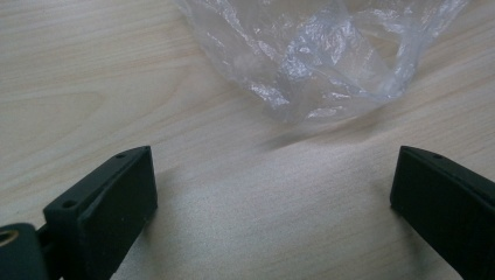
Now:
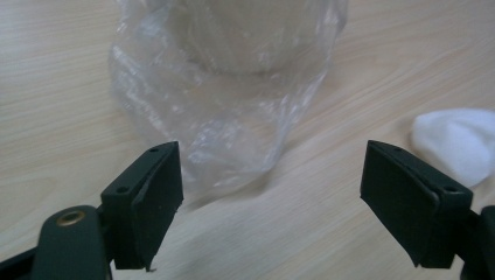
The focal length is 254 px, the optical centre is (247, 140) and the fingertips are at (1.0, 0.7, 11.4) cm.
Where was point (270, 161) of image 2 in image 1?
[396, 87]
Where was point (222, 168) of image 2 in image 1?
[326, 90]
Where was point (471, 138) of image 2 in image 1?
out of view
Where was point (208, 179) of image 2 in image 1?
[304, 104]
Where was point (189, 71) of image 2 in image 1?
out of view
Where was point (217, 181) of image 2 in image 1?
[314, 110]
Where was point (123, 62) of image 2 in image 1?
out of view
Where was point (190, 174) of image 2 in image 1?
[281, 93]
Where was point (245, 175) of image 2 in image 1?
[354, 106]
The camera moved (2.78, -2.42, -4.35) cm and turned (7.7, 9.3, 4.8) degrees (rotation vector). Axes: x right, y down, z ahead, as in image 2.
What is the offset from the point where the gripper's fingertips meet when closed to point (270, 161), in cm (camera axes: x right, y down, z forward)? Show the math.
In image 1: (396, 87)
Lens distortion: small
Without the rotation = (396, 87) rotated by (-7.7, -9.3, -4.8) degrees = (340, 115)
Disparity in x = 340 − 270 = 70 px
Pixels from centre = 340 − 247 = 93 px
Depth = (focal length × move right − pixels from centre × move ahead) / disparity = (254 × 2.78 − 93 × (-4.35)) / 70 = (706.12 − (-404.55)) / 70 = 1110.67 / 70 = 15.9 cm
Right of the camera = (x − centre x) × depth / focal length = (270 − 247) × 15.9 / 254 = 1.4 cm
Down from the camera = (y − centre y) × depth / focal length = (161 − 140) × 15.9 / 254 = 1.3 cm
From the fingertips = (right, down, depth) − fingertips = (1.4, 1.3, 15.9) − (1.0, 0.7, 11.4) = (0.4, 0.6, 4.5) cm
Between the fingers? no
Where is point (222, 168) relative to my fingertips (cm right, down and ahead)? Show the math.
In image 1: (326, 90)
Lens distortion: small
Without the rotation = (326, 90) rotated by (-7.7, -9.3, -4.8) degrees = (279, 121)
Disparity in x = 279 − 222 = 57 px
Pixels from centre = 279 − 247 = 32 px
Depth = (focal length × move right − pixels from centre × move ahead) / disparity = (254 × 2.78 − 32 × (-4.35)) / 57 = (706.12 − (-139.2)) / 57 = 845.32 / 57 = 14.8 cm
Right of the camera = (x − centre x) × depth / focal length = (222 − 247) × 14.8 / 254 = -1.5 cm
Down from the camera = (y − centre y) × depth / focal length = (168 − 140) × 14.8 / 254 = 1.6 cm
From the fingertips = (right, down, depth) − fingertips = (-1.5, 1.6, 14.8) − (1.0, 0.7, 11.4) = (-2.5, 0.9, 3.4) cm
Between the fingers? no
